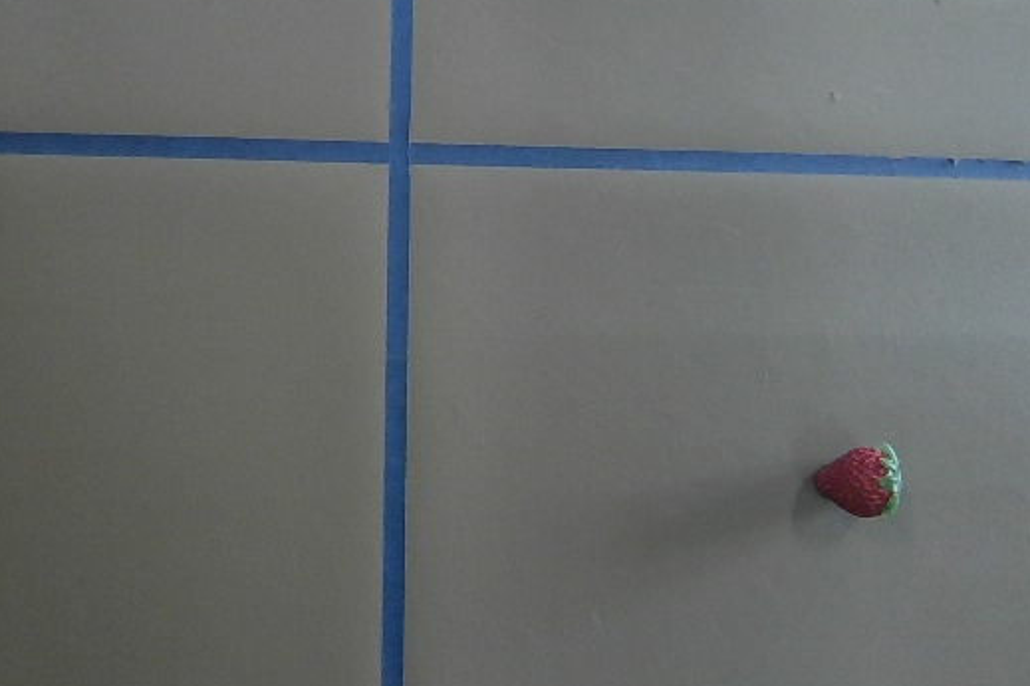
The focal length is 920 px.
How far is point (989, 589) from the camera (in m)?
0.439
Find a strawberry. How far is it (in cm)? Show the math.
Pixel: (864, 480)
Opposite edges: (823, 493), (900, 473)
Span in pixels = sqrt((900 - 823)**2 + (493 - 473)**2) = 80 px
Real span ~ 3.4 cm
Distance from the camera = focal length * real span / span in pixels = 920 * 3.4 / 80 = 39.1 cm
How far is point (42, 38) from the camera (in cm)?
41.3
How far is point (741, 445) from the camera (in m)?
0.432
